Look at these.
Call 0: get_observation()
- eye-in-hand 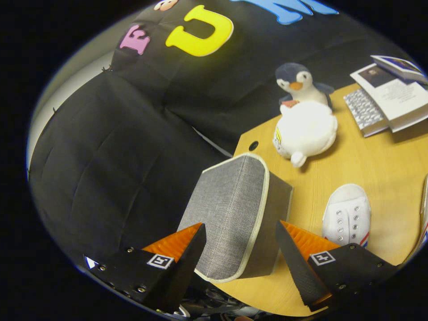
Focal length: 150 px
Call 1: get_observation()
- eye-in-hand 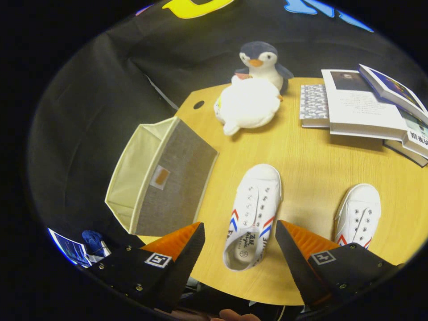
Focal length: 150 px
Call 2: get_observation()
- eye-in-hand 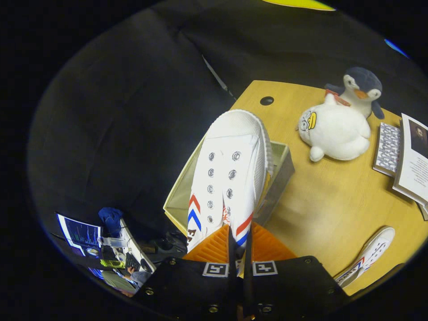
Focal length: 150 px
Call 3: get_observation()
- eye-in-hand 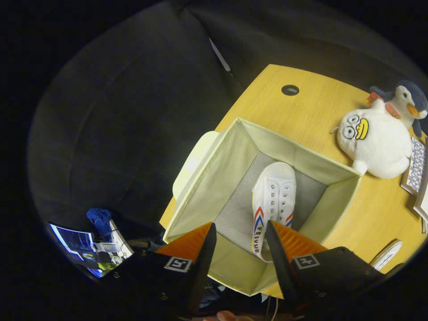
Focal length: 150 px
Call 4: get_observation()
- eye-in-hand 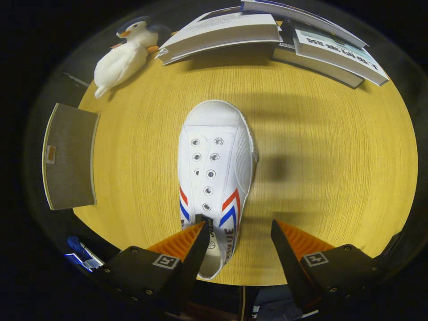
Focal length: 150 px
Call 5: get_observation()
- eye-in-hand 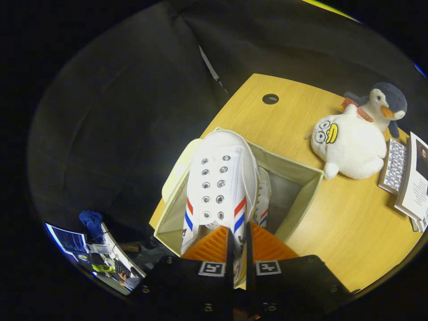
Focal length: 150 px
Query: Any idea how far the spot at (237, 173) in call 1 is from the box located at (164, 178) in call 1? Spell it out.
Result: seventeen centimetres
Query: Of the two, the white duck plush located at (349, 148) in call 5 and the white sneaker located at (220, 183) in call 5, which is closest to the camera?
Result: the white sneaker
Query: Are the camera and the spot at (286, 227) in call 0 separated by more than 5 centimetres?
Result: yep
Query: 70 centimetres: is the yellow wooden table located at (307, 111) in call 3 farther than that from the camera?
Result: nope
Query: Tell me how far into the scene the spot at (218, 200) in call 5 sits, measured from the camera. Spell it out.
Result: thirteen centimetres
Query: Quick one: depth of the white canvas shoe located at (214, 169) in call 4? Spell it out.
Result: fifteen centimetres
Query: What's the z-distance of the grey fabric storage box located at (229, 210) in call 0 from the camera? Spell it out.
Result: twenty centimetres
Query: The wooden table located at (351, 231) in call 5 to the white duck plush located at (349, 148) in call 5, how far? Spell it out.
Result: twenty-four centimetres
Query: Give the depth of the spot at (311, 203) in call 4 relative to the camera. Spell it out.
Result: sixteen centimetres
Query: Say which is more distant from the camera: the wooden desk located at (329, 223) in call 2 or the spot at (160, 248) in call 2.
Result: the spot at (160, 248) in call 2
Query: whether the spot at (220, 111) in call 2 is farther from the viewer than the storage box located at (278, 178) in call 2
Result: yep
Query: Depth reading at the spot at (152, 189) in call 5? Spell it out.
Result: ninety-three centimetres
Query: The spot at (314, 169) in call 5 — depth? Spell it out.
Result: sixteen centimetres
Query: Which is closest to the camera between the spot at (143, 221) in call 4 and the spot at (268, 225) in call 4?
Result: the spot at (268, 225) in call 4
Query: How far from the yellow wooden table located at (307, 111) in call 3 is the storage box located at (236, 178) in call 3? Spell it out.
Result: twenty-nine centimetres
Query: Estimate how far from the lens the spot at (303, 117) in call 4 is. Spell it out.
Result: seventeen centimetres
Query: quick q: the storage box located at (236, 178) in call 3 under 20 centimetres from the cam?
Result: nope
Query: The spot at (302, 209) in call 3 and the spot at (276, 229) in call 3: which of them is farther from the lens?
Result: the spot at (302, 209) in call 3
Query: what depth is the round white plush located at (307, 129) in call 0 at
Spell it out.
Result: twenty-six centimetres
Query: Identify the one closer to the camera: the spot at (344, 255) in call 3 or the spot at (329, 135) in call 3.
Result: the spot at (344, 255) in call 3
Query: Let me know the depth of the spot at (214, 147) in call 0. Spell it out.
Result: one hundred twelve centimetres
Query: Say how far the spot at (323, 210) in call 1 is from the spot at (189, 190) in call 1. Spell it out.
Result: twenty-eight centimetres
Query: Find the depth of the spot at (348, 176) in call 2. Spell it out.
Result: twenty-five centimetres
